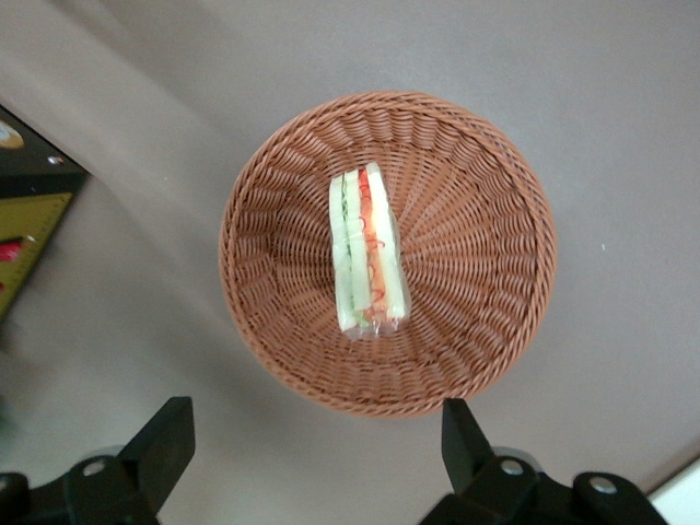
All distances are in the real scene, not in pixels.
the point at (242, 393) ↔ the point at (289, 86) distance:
33 centimetres
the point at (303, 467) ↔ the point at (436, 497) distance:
16 centimetres
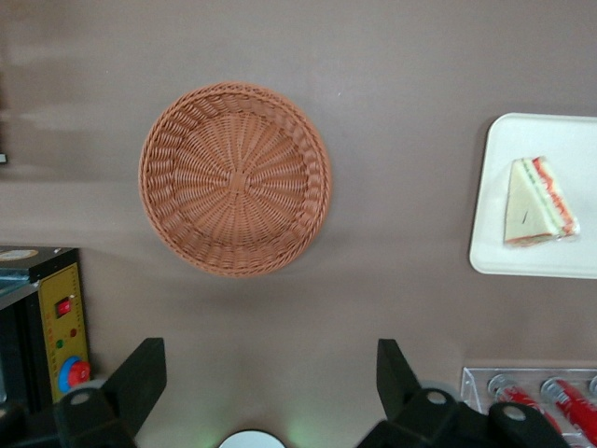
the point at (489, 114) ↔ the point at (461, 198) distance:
14 centimetres
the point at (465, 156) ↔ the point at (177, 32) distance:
49 centimetres
